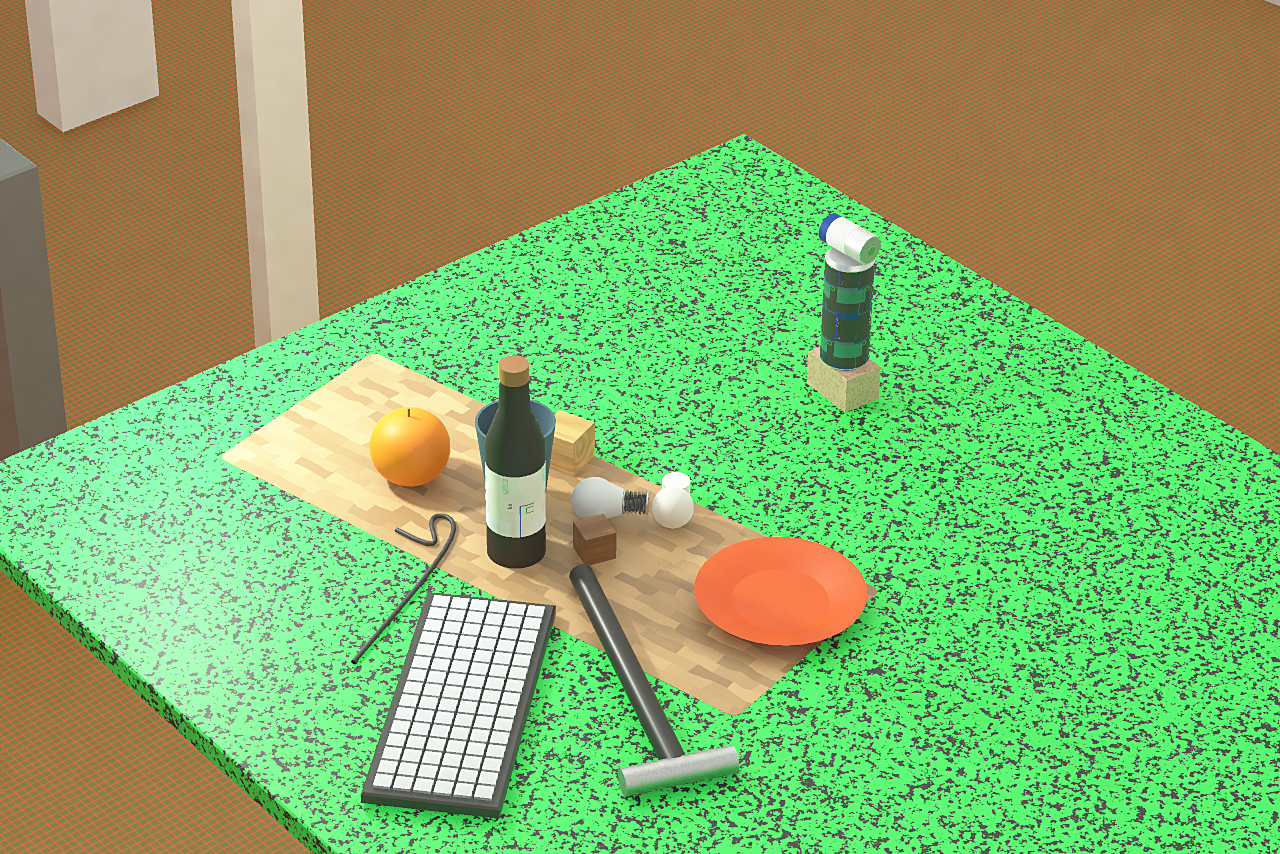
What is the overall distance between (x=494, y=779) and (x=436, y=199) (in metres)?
2.66

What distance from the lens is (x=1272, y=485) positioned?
11.351 feet

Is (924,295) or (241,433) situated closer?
(241,433)

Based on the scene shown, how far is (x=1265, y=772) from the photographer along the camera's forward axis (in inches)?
121.95

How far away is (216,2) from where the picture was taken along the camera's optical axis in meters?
6.16

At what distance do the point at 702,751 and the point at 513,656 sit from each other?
9.18 inches

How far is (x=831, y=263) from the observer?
3.47 meters

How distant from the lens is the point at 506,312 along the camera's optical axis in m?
3.70

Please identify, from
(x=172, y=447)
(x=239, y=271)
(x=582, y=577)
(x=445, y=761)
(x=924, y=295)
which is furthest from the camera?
(x=239, y=271)

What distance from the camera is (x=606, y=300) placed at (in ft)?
12.22

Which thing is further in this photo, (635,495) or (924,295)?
(924,295)

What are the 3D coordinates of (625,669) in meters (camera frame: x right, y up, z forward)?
(-0.014, -0.233, 3.170)

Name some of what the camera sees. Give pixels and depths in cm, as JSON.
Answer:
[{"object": "bottle", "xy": [515, 473], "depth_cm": 326.1}]

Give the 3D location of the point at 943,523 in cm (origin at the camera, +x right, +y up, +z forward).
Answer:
(31.3, -9.9, 340.1)

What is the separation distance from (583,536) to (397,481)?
222 mm

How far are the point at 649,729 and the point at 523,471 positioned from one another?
312 millimetres

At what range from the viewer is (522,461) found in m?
3.25

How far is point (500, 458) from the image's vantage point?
10.676ft
